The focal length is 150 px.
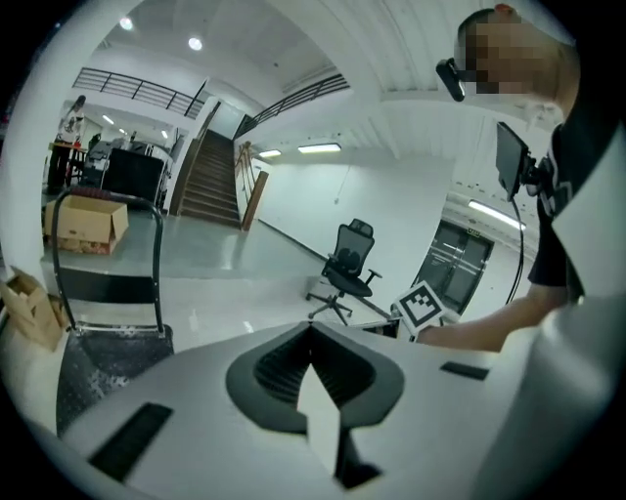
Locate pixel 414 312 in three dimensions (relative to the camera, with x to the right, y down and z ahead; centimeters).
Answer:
(15.8, 9.6, 18.9)

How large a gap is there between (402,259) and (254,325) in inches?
87.11

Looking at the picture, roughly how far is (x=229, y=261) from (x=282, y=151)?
14.780 feet

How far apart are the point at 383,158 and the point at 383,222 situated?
1.296 meters

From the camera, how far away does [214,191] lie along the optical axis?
111.03 inches

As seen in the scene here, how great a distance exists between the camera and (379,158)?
2471mm

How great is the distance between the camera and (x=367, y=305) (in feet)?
7.832

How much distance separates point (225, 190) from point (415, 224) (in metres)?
3.967

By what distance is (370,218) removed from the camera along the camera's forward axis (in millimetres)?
2524

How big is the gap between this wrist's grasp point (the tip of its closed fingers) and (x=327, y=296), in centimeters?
221.2

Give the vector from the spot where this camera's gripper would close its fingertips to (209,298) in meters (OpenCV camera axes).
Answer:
(-0.838, 0.347, 0.943)

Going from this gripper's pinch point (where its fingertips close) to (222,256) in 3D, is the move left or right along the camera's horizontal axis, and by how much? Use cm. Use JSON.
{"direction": "left", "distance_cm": 95.7}

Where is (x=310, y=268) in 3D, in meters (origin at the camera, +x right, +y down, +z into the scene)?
(0.001, 0.282, 2.282)

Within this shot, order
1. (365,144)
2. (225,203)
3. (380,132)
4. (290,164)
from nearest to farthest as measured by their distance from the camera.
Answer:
(380,132), (365,144), (225,203), (290,164)

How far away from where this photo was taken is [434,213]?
6.017 ft

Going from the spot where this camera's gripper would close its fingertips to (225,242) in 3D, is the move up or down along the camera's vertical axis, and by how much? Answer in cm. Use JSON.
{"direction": "up", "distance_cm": 15.4}

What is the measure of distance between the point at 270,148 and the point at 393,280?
522.1 centimetres

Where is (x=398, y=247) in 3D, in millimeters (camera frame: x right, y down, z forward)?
(1411, -40, 2163)

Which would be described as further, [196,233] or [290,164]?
[290,164]

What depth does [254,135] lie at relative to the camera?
3.622 m

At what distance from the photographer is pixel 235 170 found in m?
3.790

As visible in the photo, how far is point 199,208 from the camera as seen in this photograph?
7.908ft

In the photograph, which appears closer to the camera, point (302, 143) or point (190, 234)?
point (190, 234)

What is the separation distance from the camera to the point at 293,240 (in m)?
3.742

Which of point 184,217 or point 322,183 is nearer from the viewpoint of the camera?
point 184,217

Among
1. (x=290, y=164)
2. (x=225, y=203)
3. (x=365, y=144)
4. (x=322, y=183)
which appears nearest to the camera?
(x=365, y=144)

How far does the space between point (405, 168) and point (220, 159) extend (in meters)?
4.748
